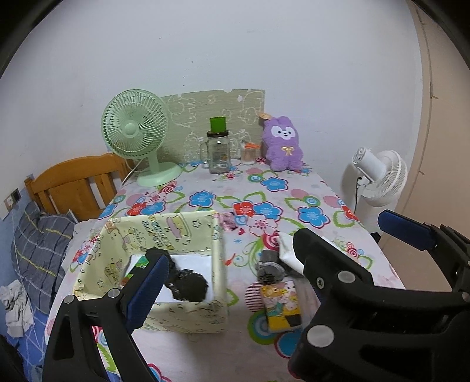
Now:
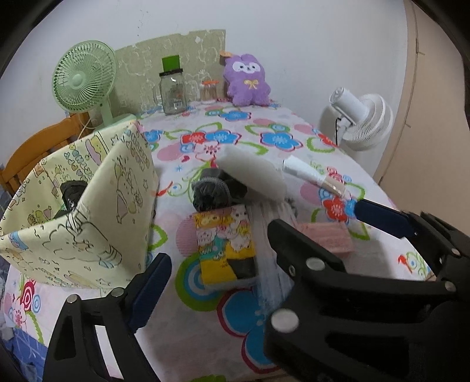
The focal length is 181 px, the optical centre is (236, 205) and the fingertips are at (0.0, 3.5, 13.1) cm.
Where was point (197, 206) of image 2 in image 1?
[261, 279]
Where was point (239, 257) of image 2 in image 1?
[291, 314]
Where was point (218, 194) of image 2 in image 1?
[278, 274]
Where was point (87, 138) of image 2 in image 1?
[169, 215]
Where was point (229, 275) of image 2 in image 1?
[285, 324]
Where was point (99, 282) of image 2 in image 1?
[196, 330]
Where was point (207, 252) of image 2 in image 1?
[272, 311]
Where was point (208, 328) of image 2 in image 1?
[269, 354]
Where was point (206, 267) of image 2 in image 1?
[272, 320]
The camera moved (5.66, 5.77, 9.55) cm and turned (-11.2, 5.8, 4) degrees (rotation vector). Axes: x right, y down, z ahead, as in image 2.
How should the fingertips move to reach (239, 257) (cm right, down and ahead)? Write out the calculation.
Match in image 1: (291, 314)
Lens distortion: too large to triangulate
Depth by eye ≈ 13.3 cm
Right of the camera = (x - centre x) · depth / focal length = (239 - 236) · 13.3 / 181 = 0.2 cm
Down from the camera = (y - centre y) · depth / focal length = (257 - 205) · 13.3 / 181 = 3.8 cm
From the fingertips = (right, down, depth) - fingertips = (0.2, 3.8, 13.3) - (0.0, 3.5, 13.1) = (0.2, 0.3, 0.2) cm
Is that point where the fingertips would close? yes
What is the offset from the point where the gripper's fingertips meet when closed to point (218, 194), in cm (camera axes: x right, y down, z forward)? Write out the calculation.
Match in image 1: (278, 274)
Lens distortion: too large to triangulate
Depth by eye ≈ 17.4 cm
Right of the camera = (x - centre x) · depth / focal length = (218 - 236) · 17.4 / 181 = -1.7 cm
Down from the camera = (y - centre y) · depth / focal length = (194 - 205) · 17.4 / 181 = -1.1 cm
From the fingertips = (right, down, depth) - fingertips = (-1.7, -1.1, 17.4) - (0.0, 3.5, 13.1) = (-1.7, -4.6, 4.3) cm
Is that point where the fingertips would close? no
